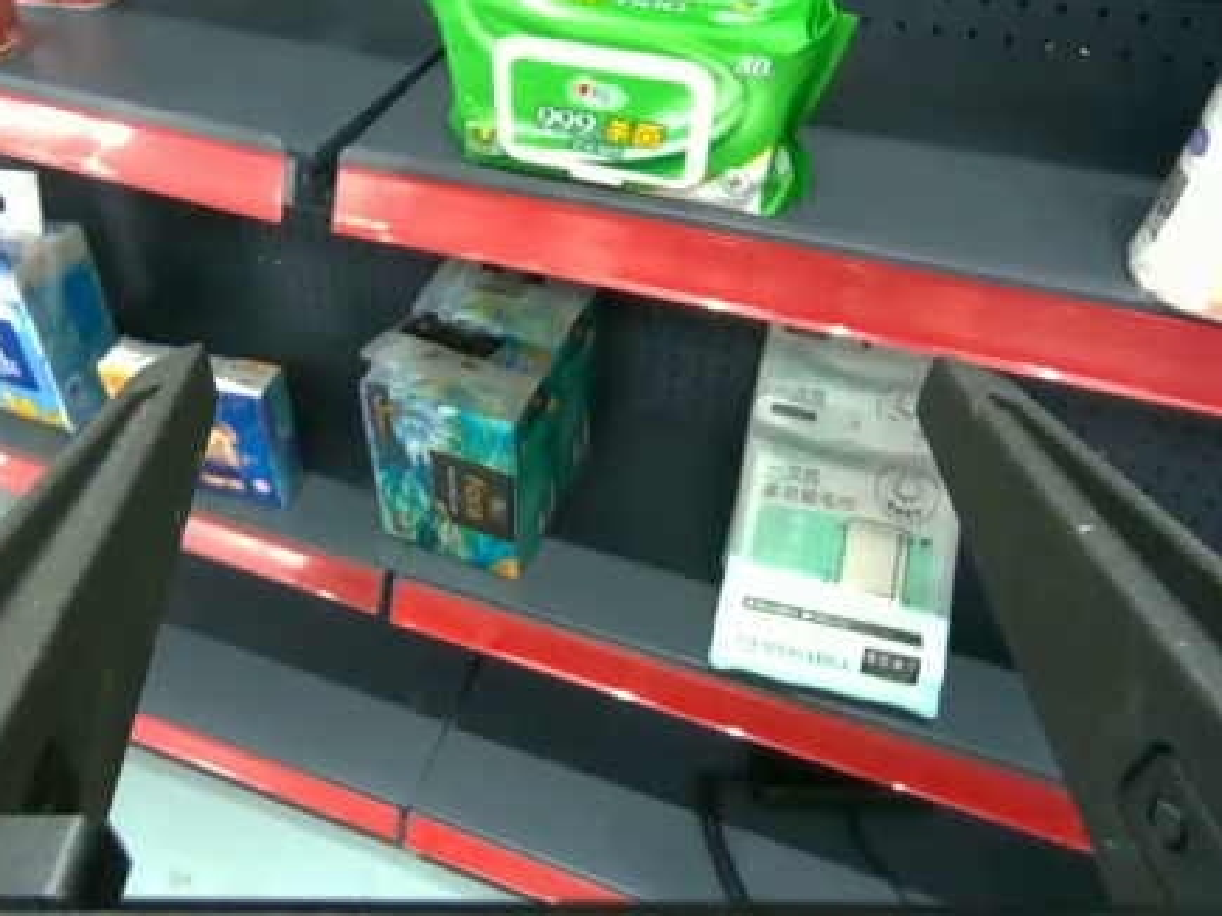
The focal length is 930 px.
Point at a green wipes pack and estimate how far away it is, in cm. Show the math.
Pixel: (633, 74)
Endpoints: (445, 64), (817, 102)
Size in the image = √((817 − 445)² + (102 − 64)²) = 374 px
Real size ≈ 19.0 cm
Depth = focal length × real size / size in the image = 930 × 19.0 / 374 = 47.2 cm
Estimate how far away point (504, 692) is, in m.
1.083
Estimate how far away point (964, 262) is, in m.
0.456
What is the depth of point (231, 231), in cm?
90.6
